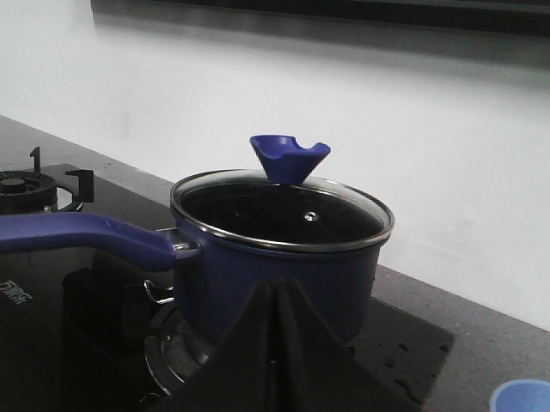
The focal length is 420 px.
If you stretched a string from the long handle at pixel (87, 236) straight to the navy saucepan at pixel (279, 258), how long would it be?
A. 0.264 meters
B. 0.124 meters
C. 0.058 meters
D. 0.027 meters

B

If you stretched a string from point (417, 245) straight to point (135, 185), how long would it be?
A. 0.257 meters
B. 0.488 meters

B

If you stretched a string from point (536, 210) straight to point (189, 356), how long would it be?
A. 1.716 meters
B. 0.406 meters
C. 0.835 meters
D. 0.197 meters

B

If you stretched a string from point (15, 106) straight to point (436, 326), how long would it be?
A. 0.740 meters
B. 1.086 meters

B

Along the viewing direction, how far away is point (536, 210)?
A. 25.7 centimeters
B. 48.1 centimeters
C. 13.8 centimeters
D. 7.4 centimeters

B

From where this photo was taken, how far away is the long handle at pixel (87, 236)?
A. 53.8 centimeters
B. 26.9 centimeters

B

